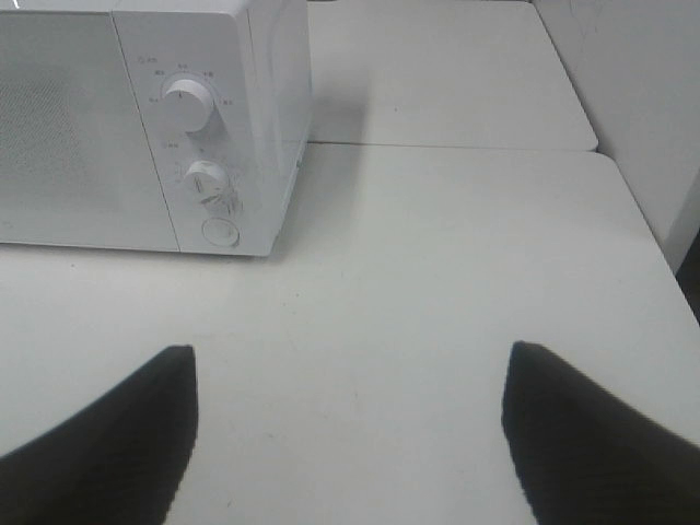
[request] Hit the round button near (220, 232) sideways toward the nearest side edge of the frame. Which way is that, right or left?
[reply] left
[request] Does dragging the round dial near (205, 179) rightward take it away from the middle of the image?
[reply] no
